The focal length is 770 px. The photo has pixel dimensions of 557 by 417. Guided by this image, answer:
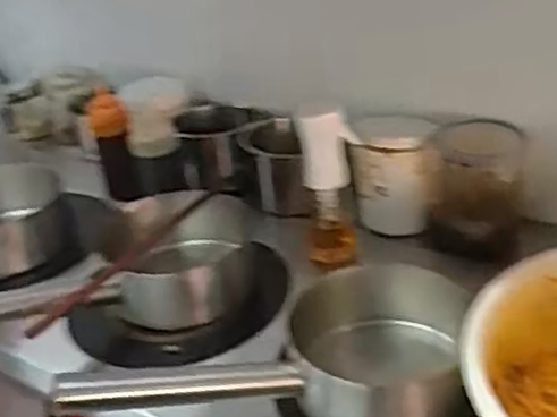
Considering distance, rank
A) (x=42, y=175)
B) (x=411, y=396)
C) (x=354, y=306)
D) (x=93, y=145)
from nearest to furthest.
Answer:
(x=411, y=396), (x=354, y=306), (x=42, y=175), (x=93, y=145)

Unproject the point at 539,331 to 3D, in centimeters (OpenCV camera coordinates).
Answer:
(29.3, 13.8, 84.9)

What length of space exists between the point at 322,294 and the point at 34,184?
0.578 metres

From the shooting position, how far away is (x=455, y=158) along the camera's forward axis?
0.995m

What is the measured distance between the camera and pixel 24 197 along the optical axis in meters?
1.243

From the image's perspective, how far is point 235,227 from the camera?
1.103m

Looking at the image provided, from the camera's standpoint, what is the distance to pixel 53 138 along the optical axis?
1504mm

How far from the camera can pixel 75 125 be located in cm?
144.2

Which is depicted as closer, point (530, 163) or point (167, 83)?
point (530, 163)

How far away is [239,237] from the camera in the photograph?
43.68 inches

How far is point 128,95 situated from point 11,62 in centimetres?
34.6

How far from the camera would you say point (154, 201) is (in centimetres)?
110.3

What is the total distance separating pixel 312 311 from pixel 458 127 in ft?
1.136

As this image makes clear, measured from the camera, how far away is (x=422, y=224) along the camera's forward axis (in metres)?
1.092

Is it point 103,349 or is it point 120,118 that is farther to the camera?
point 120,118

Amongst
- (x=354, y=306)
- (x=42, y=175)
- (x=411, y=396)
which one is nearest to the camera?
(x=411, y=396)

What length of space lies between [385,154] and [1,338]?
562 mm

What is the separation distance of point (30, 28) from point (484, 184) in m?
0.947

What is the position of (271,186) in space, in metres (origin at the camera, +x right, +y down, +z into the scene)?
(-0.010, -0.033, 1.157)

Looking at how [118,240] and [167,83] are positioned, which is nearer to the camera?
[118,240]

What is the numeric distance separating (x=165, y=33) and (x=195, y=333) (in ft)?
1.732

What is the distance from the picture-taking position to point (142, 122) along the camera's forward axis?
4.049 feet

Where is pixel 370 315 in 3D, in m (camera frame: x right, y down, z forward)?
(0.110, 0.128, 0.913)
